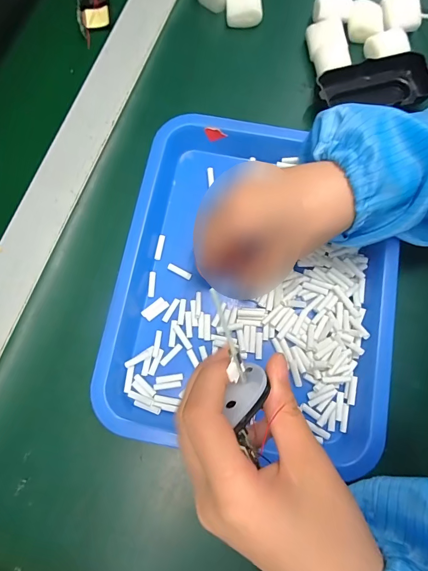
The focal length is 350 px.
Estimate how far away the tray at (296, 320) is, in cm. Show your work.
Edges: (236, 121), (171, 448)
True size ≈ 28.8 cm
Size in the image = sqrt((236 - 171)^2 + (448 - 121)^2) = 333 px
Depth = focal length * true size / size in the image = 350 * 28.8 / 333 = 30.3 cm
